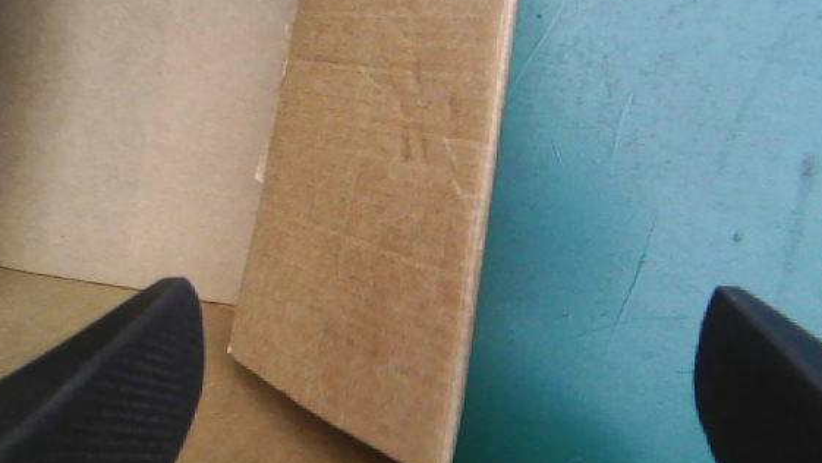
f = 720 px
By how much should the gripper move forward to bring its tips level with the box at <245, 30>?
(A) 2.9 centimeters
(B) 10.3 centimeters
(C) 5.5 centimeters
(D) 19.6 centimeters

(D)

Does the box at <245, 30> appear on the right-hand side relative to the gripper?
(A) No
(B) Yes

(A)

